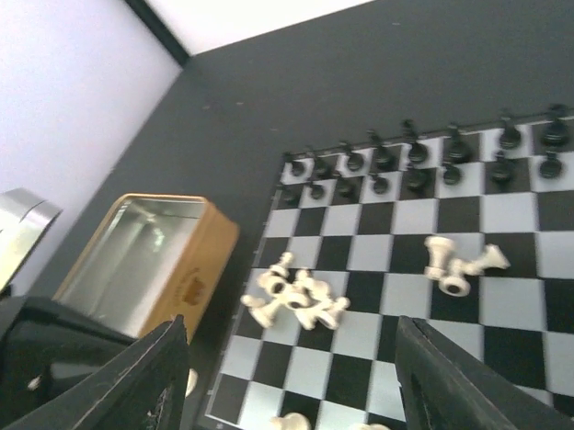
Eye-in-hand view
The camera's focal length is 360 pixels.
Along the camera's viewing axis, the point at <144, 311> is 16.2 inches out.
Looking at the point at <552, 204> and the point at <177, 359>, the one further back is the point at <552, 204>.
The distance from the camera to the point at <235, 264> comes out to 14.8 inches.
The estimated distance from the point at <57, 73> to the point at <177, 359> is 30.7 inches.
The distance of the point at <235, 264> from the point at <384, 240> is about 6.4 inches.
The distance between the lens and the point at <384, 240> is 11.2 inches.
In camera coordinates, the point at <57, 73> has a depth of 26.5 inches.
